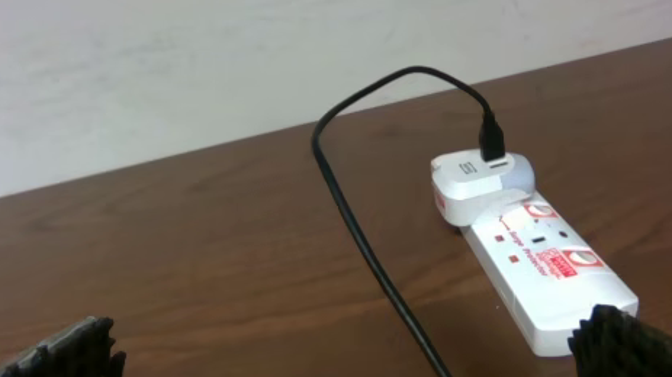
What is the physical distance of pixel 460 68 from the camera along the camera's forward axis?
613 mm

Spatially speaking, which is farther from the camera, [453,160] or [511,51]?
[511,51]

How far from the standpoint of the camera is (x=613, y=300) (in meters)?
0.261

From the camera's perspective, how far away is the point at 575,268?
0.284 m

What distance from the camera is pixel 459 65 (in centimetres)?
61.1

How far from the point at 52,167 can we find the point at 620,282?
2.099ft

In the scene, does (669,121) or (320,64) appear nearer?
(669,121)

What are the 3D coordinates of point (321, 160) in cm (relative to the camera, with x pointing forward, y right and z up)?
(51.8, -1.6, 3.1)

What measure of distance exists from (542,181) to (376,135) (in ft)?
0.647

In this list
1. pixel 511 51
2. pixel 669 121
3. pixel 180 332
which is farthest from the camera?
pixel 511 51

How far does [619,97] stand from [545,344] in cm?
36.2

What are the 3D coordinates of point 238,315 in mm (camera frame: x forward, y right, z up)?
(347, -71, -93)

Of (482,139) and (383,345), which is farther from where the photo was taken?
(482,139)

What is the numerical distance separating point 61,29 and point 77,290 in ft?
1.002

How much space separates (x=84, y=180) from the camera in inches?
24.26

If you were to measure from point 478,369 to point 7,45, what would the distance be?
1.933 ft

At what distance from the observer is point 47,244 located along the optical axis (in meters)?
0.501

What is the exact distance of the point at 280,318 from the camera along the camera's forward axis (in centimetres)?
33.4

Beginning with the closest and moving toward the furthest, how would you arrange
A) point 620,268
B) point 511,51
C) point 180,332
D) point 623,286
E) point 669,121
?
point 623,286
point 620,268
point 180,332
point 669,121
point 511,51

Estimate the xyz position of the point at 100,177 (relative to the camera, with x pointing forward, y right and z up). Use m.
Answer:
(0.612, -0.307, 0.014)

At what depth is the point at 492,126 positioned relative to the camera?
1.093 ft

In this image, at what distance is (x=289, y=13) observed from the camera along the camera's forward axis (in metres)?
0.553

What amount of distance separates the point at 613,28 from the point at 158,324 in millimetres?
637
